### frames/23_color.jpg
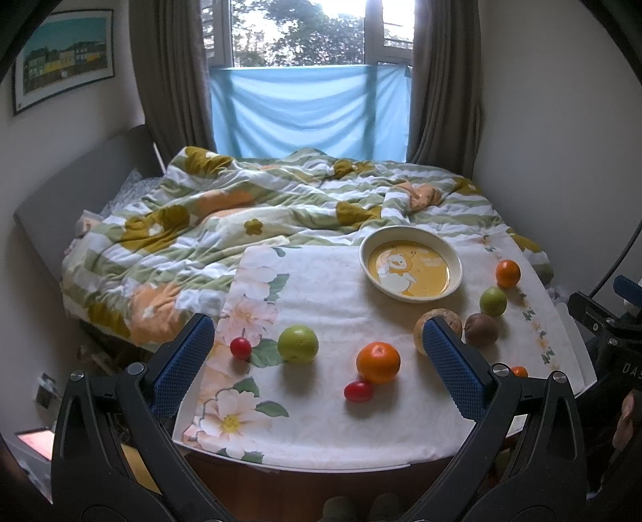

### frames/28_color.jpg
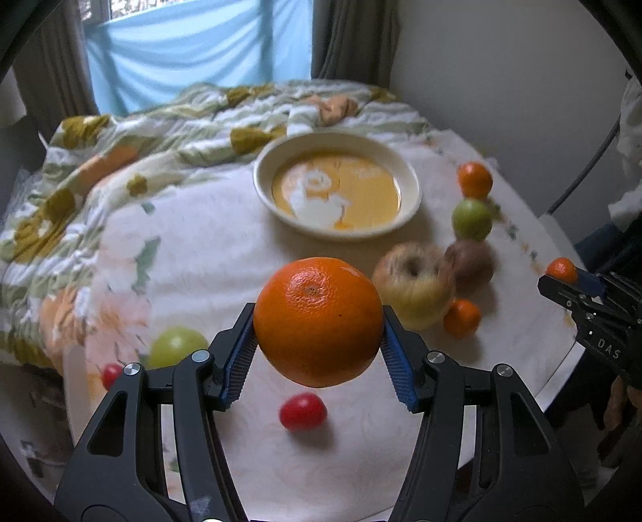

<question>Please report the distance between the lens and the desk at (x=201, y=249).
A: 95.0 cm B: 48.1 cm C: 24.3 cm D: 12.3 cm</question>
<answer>C</answer>
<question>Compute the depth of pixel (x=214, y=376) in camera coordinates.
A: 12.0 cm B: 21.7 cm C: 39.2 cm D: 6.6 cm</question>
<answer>D</answer>
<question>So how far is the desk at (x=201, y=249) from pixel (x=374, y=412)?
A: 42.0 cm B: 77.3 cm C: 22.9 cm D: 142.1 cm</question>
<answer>C</answer>
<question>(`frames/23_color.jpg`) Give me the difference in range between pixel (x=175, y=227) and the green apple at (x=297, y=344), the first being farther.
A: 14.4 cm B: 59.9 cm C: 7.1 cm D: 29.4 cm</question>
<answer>B</answer>
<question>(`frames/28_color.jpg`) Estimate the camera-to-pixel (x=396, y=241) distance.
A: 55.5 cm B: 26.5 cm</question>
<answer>B</answer>
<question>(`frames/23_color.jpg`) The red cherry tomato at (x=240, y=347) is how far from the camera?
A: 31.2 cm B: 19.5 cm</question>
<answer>A</answer>
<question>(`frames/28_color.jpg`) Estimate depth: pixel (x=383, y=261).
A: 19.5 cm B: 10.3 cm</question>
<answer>A</answer>
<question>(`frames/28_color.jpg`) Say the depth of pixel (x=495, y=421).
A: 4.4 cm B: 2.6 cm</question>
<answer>A</answer>
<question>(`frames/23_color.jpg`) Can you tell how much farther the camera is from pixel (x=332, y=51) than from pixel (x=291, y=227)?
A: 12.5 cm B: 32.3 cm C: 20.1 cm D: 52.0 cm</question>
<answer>B</answer>
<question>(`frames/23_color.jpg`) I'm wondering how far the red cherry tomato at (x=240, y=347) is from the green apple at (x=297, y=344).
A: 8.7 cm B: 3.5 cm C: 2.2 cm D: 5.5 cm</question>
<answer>A</answer>
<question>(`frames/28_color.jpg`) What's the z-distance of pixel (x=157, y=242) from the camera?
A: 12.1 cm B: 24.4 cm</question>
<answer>B</answer>
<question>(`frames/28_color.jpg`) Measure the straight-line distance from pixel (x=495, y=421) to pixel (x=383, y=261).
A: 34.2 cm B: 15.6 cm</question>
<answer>B</answer>
